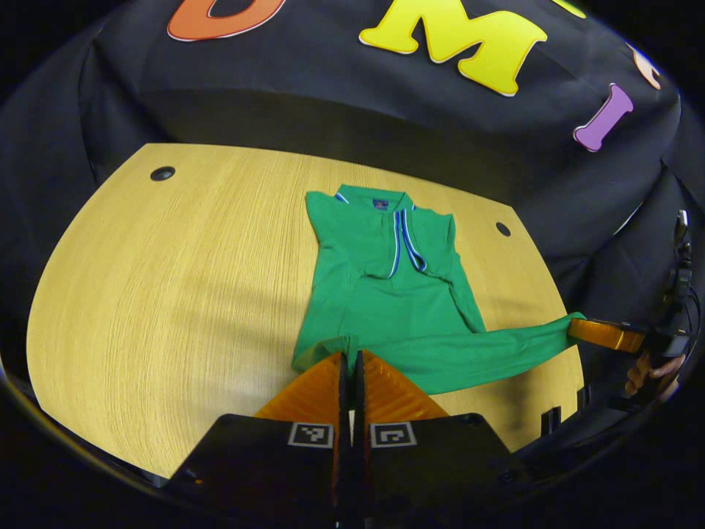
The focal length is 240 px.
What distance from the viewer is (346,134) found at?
0.324 meters

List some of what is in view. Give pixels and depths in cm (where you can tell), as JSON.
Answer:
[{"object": "green shirt", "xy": [393, 294], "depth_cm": 30.0}, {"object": "wooden counter", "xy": [181, 294], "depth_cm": 22.0}, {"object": "hem", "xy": [445, 352]}]

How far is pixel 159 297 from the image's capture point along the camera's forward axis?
208 mm

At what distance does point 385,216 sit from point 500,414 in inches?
16.17

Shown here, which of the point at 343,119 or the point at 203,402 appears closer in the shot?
the point at 203,402

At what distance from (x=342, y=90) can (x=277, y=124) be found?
121 millimetres

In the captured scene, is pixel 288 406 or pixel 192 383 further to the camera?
pixel 192 383

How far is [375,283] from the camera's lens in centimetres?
30.2

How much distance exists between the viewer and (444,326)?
0.954ft

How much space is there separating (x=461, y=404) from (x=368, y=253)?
0.912 ft

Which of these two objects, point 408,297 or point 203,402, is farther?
point 408,297

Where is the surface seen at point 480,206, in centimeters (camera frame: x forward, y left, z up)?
(47.1, -29.9, 15.6)

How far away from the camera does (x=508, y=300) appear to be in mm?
354

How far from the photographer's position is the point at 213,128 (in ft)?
0.891

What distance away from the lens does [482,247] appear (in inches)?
15.83

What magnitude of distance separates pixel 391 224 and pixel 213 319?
0.968 feet

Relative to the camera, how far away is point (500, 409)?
0.234 m

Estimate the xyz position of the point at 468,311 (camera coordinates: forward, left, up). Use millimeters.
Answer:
(310, -173, -79)
